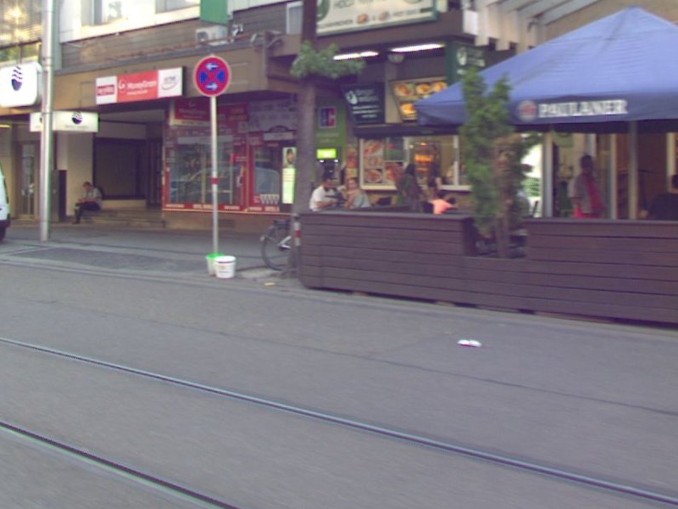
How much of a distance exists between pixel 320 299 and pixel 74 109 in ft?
36.5

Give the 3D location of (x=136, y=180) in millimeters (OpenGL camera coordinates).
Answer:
(-6262, 2227, -26003)

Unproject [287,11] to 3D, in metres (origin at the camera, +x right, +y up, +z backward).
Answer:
(-1.13, 5.16, -18.12)

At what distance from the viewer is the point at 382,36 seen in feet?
44.2

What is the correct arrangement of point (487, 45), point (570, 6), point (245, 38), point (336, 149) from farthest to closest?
point (336, 149), point (245, 38), point (570, 6), point (487, 45)

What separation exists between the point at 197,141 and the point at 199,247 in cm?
403

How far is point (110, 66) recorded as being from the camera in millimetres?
18777

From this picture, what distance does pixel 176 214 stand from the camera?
20.9 meters

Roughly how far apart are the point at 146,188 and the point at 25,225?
365cm

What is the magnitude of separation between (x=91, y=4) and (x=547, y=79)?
58.0ft

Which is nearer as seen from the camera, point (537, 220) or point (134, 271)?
point (537, 220)

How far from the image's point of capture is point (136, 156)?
25944 mm

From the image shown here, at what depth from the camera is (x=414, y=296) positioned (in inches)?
393

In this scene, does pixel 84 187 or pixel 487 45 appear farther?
pixel 84 187

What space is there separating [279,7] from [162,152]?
505cm

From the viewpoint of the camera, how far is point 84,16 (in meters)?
23.3

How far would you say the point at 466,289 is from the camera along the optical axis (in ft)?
31.2

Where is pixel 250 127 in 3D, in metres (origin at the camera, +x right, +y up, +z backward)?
(-2.04, 2.81, -19.14)

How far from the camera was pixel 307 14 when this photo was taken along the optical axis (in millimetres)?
14401

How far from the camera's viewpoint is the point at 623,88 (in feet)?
27.8

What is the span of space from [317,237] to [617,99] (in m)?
4.21

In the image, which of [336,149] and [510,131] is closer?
[510,131]

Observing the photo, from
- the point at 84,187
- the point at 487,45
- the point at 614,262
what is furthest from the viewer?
the point at 84,187
